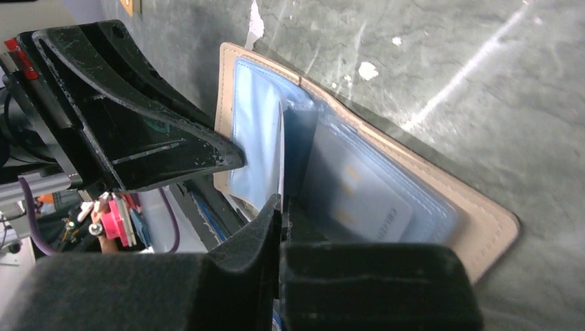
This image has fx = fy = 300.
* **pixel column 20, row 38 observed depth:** 15 centimeters
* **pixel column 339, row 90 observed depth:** 12 centimeters
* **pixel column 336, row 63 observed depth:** 12 centimeters
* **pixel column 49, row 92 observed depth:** 16 centimeters
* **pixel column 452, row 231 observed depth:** 10 centimeters
